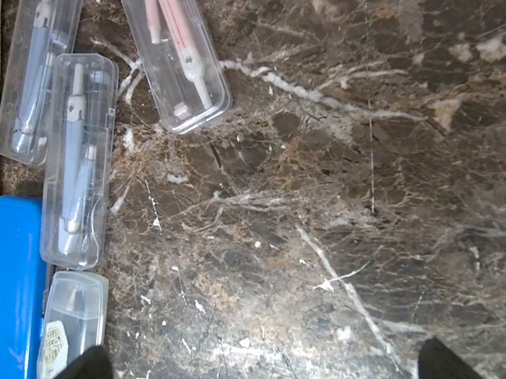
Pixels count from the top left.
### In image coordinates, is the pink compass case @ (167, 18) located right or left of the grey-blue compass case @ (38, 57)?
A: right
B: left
A

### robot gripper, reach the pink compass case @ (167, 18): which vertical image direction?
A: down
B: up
B

